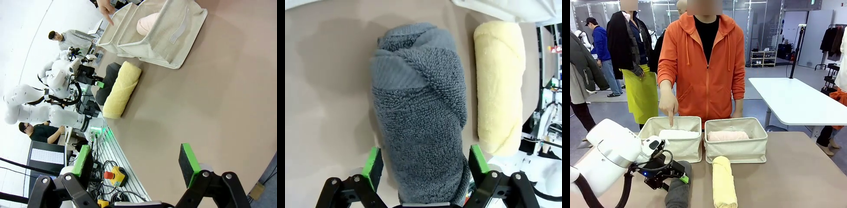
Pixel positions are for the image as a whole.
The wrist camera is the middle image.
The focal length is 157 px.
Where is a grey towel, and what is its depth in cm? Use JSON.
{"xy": [419, 117], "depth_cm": 10.2}
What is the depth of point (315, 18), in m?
0.099
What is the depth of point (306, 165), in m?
0.112
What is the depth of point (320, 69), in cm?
11.3
